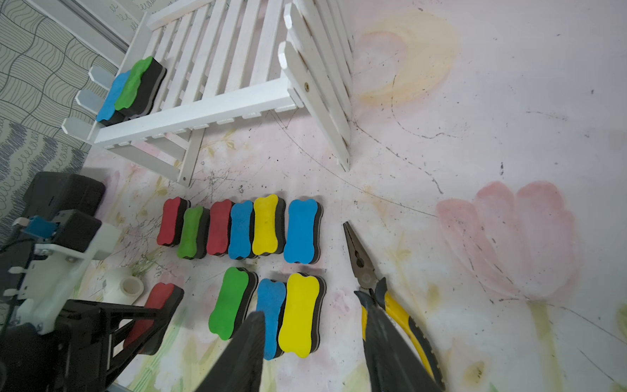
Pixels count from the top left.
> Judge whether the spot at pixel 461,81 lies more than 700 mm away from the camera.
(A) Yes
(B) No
B
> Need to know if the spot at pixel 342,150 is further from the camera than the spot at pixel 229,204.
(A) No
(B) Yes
A
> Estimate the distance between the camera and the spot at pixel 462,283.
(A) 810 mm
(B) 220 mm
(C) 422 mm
B
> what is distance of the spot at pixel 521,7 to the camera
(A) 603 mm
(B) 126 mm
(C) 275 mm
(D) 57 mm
C
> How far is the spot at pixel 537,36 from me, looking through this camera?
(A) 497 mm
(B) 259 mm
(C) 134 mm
B
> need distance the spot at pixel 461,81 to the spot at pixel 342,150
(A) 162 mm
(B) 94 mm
A
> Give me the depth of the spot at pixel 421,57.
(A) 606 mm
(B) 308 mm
B
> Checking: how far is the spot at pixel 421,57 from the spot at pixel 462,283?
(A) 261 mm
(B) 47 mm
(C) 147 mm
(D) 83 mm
A
